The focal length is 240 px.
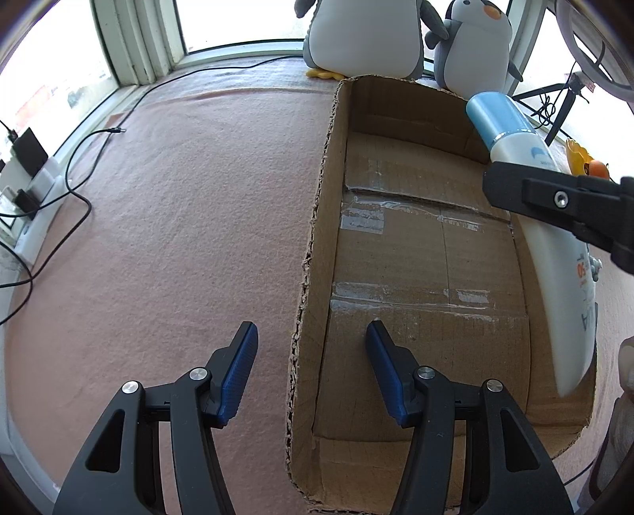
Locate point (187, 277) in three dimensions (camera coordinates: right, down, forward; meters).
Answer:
(-0.082, 0.009, 0.146)

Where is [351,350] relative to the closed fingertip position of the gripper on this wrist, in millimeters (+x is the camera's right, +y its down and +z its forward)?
(21, 11, -7)

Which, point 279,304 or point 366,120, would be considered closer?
point 279,304

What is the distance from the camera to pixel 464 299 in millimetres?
135

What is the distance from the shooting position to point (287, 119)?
21.9cm

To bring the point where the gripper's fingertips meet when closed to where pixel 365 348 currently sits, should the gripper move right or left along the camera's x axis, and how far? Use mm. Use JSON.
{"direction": "right", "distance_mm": 29}

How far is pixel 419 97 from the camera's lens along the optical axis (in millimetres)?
159

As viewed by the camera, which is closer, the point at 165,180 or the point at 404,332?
the point at 404,332

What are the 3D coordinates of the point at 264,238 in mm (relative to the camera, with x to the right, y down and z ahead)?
(-31, -17, 158)

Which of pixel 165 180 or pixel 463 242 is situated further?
pixel 165 180

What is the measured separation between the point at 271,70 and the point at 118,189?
28.9cm

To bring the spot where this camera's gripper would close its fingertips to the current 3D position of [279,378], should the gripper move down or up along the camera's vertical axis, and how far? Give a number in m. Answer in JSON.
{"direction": "down", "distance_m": 0.028}

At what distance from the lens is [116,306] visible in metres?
0.134

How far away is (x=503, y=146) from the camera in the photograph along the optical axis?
0.237ft

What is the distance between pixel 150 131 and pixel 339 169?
0.841 ft

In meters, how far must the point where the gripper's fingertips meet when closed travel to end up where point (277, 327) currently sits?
0.020

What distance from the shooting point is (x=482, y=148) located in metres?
0.179

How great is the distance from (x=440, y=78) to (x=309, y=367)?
0.436 metres

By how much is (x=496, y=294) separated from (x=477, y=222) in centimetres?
6.1

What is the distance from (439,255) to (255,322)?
0.125 m

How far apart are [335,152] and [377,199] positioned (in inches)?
2.09

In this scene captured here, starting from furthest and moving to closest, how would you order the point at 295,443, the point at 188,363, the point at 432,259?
the point at 432,259
the point at 188,363
the point at 295,443

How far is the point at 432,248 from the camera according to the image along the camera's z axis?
15.1 centimetres

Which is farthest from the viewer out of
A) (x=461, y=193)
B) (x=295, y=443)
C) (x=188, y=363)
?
(x=461, y=193)

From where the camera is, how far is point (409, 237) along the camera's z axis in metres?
0.154

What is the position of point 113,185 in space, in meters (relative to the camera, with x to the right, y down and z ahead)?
(-0.211, -0.083, 0.186)

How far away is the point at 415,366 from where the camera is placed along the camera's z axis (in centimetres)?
8.1
